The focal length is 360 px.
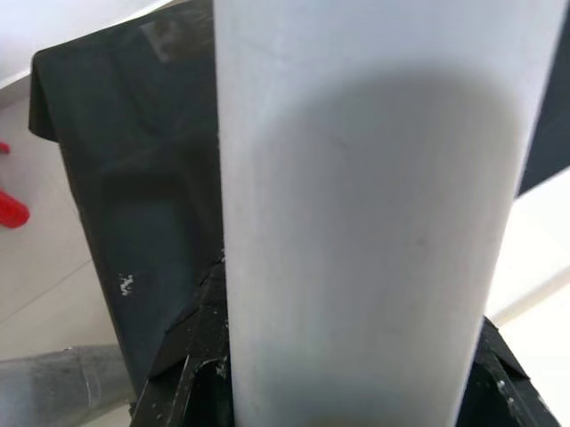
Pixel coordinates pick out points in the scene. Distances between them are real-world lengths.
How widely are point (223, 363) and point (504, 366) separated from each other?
0.163 ft

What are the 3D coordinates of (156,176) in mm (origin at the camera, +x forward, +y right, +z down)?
(288, -104, -27)

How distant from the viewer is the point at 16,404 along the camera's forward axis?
346mm

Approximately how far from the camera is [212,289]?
77mm

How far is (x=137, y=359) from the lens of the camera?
0.227 m

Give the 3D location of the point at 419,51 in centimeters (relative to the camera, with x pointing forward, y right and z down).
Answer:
(4.0, 1.5, -1.8)

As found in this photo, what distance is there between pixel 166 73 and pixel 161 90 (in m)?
0.022

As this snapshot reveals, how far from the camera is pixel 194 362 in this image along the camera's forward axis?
0.198ft

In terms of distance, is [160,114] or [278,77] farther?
[160,114]

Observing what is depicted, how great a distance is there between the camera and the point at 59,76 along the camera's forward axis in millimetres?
339

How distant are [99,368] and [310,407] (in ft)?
1.594

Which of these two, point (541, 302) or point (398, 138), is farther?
point (541, 302)

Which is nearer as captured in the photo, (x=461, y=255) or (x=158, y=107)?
(x=461, y=255)

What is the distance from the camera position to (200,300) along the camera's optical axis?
0.074 metres

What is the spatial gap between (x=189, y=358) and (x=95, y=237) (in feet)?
0.780

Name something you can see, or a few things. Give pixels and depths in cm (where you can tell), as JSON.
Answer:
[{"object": "leg", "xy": [364, 204], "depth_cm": 4.5}, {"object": "black cloth", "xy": [134, 195]}]

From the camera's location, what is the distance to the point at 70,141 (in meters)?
0.305

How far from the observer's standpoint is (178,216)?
0.271 meters
